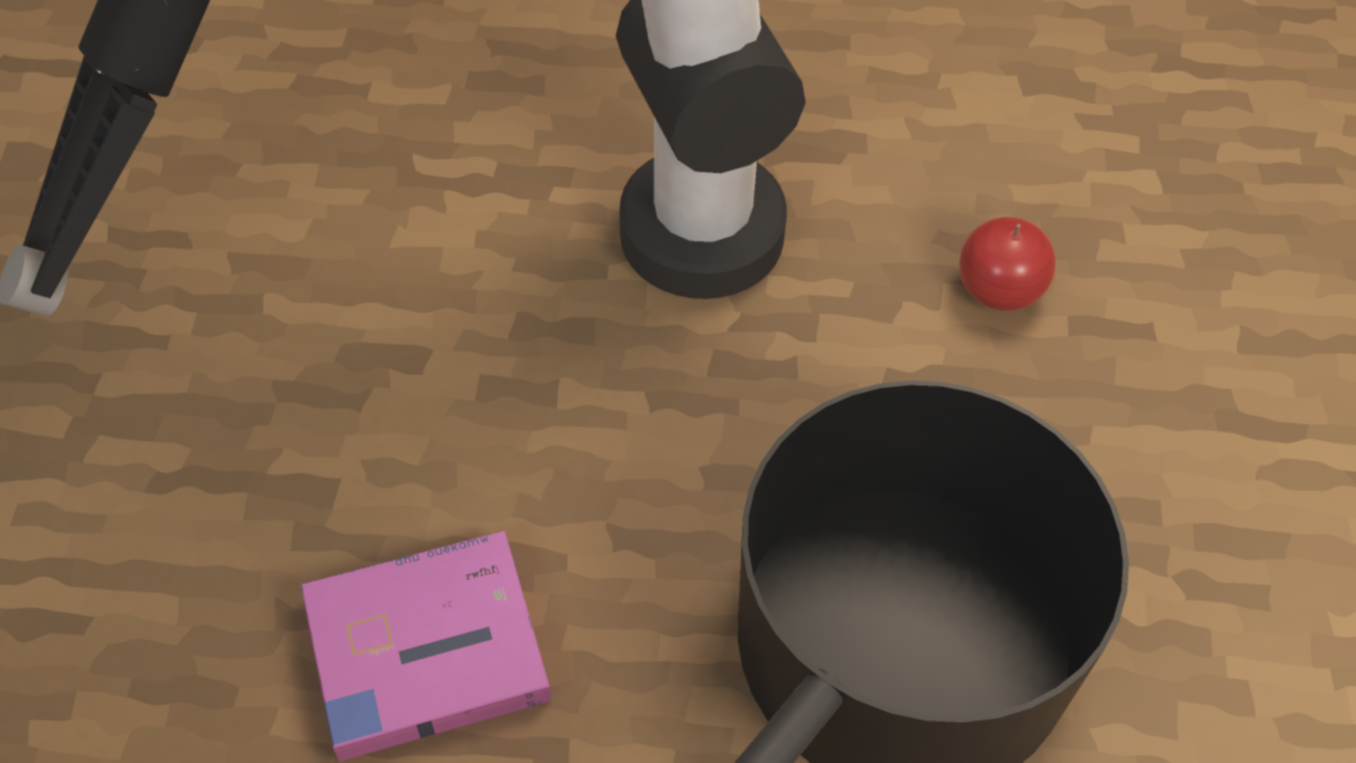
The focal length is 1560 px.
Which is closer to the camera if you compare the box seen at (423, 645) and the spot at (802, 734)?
The spot at (802, 734).
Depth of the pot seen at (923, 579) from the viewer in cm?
92.0 cm.
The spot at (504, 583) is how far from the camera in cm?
89.5 cm.
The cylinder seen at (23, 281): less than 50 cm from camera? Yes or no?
No.
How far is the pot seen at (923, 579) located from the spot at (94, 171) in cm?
51.4 cm.
